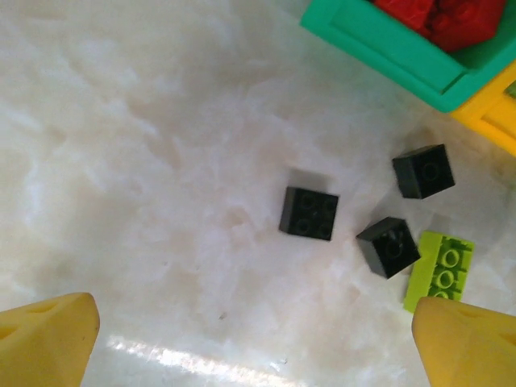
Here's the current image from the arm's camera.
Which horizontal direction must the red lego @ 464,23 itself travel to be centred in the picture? left
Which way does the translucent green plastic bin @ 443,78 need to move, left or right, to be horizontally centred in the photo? left
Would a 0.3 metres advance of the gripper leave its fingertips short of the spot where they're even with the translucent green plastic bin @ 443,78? no
